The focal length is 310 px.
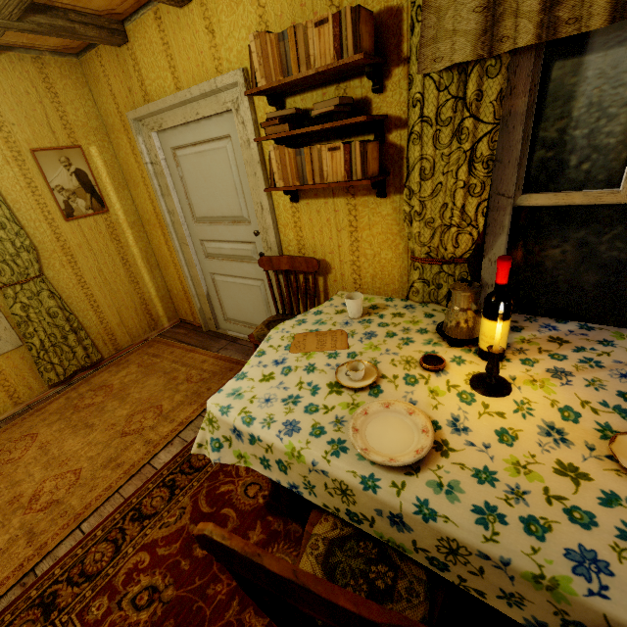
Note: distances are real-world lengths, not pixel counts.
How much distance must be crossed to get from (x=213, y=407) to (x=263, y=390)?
23 centimetres

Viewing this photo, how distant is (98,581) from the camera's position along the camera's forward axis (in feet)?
5.35

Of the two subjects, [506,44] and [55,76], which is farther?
[55,76]

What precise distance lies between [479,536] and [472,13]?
71.4 inches

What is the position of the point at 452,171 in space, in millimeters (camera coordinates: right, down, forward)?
(696, -710, 1573)

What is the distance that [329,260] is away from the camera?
243cm

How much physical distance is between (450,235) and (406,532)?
1.40 m

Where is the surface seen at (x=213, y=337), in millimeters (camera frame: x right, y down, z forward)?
(-1212, 290, 3785)

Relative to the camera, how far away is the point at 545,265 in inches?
67.6

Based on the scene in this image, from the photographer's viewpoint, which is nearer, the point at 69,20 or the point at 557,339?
the point at 557,339

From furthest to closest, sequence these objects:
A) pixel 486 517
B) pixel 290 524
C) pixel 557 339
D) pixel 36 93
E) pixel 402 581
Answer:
pixel 36 93
pixel 290 524
pixel 557 339
pixel 402 581
pixel 486 517

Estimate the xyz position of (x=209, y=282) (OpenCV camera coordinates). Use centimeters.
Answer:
(-119, -35, 358)

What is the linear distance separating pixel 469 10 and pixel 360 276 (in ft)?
4.82

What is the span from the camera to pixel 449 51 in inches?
51.6

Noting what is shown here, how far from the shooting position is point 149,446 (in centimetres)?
239

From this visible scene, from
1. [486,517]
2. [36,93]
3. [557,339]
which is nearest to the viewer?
[486,517]

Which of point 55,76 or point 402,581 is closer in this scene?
point 402,581

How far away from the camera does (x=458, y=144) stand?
4.92 ft

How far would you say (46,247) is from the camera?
9.83 ft

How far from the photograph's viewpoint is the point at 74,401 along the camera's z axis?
3.03 meters

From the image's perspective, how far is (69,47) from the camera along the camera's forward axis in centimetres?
280

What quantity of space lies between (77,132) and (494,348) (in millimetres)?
3999

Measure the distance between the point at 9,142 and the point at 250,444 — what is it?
337 centimetres
